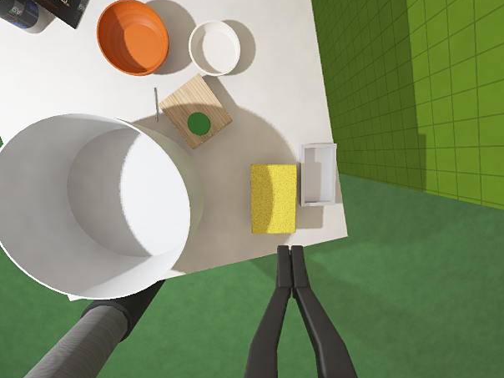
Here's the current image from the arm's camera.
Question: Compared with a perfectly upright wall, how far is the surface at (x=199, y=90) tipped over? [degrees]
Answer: 90°

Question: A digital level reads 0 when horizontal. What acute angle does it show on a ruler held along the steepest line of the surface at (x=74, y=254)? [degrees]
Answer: 88°

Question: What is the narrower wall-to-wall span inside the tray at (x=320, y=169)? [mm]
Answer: 48 millimeters

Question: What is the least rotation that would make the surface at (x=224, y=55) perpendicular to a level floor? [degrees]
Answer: 90°

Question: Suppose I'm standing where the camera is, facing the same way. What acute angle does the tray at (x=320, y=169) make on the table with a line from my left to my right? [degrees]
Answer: 88°

